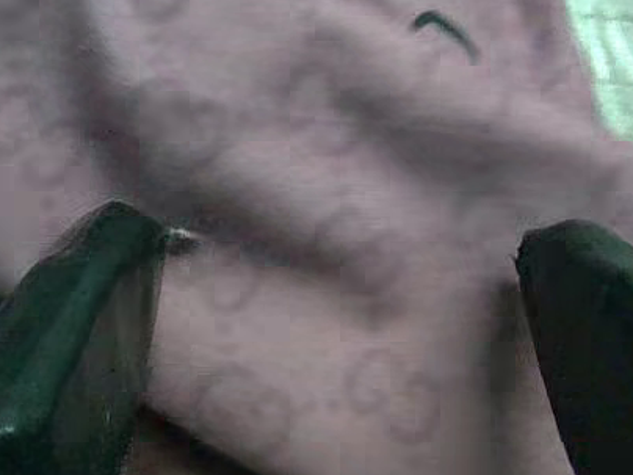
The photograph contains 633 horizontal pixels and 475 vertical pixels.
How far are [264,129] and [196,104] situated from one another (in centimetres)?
1.1

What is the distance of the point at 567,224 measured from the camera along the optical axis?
0.094 meters

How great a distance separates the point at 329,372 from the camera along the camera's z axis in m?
0.100

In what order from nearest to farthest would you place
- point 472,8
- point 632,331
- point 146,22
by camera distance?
point 632,331 → point 146,22 → point 472,8

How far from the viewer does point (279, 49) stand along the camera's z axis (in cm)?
10.1

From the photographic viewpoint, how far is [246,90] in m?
0.100

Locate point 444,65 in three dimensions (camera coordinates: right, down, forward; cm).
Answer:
(2.1, -2.9, 10.8)

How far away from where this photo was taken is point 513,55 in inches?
13.27

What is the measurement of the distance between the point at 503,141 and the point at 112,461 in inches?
3.03

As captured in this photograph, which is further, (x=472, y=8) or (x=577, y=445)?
(x=472, y=8)

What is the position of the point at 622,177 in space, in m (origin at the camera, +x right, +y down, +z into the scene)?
(0.053, -0.010, 0.111)

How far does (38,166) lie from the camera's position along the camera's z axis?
9.5 cm

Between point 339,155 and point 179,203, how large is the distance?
0.089 feet

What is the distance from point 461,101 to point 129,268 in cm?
6.1

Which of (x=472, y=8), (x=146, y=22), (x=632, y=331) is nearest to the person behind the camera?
(x=632, y=331)

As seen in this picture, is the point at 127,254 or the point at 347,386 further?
the point at 347,386

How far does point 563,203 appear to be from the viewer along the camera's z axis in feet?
0.368

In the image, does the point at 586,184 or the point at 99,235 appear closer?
the point at 99,235

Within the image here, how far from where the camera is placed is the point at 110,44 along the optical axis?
9.7 cm

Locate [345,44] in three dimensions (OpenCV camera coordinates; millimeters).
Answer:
(4, -31, 101)

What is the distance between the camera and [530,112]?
108 millimetres

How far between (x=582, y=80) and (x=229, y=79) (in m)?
0.298
